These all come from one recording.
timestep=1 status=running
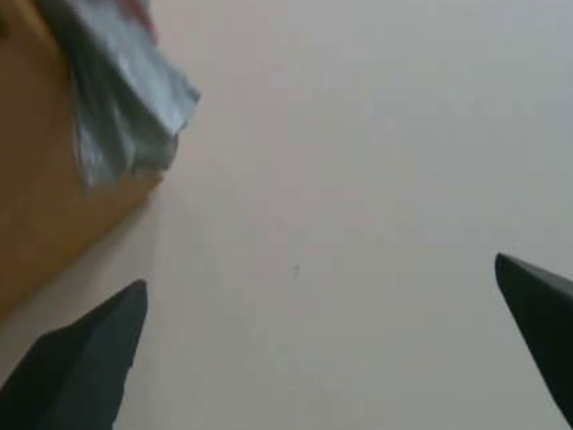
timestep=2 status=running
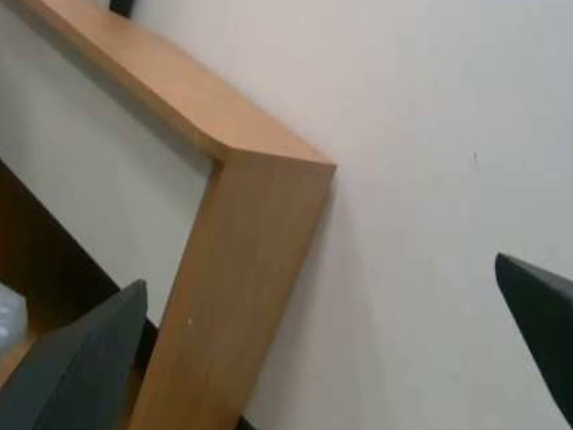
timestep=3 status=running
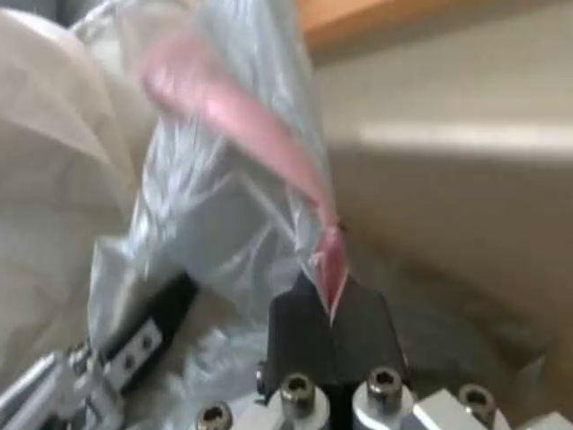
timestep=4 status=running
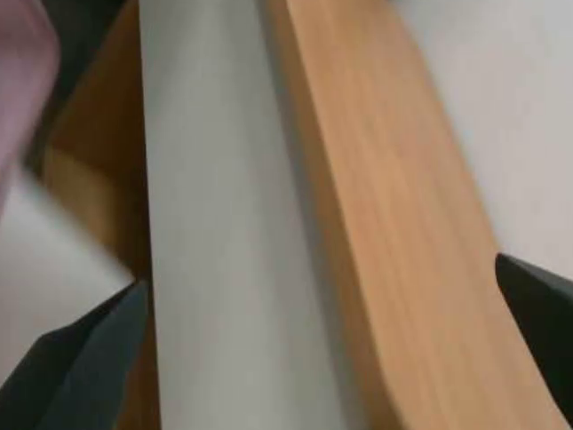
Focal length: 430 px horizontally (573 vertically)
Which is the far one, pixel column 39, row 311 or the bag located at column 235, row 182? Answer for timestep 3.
Pixel column 39, row 311
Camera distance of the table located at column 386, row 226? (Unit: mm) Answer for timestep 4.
207 millimeters
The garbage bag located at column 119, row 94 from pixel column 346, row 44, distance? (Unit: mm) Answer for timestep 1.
396 millimeters
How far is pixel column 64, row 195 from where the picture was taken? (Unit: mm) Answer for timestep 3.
375 millimeters
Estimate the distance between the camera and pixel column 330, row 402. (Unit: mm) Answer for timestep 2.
715 millimeters
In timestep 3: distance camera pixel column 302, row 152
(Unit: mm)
131 millimeters
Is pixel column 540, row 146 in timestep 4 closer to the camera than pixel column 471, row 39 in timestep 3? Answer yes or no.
No
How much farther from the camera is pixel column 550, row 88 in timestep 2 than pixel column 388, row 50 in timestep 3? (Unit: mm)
247 millimeters
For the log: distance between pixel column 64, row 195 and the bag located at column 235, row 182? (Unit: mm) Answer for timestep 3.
291 millimeters
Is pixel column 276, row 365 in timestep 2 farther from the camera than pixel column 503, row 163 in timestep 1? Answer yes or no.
Yes
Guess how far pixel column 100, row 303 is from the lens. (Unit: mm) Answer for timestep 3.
198 millimeters
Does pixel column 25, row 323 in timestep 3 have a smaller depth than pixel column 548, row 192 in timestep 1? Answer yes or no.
Yes
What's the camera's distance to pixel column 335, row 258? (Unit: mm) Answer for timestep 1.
586 millimeters
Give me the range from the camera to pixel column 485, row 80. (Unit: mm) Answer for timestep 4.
512 millimeters
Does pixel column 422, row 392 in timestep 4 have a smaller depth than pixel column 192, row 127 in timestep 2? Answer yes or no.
Yes
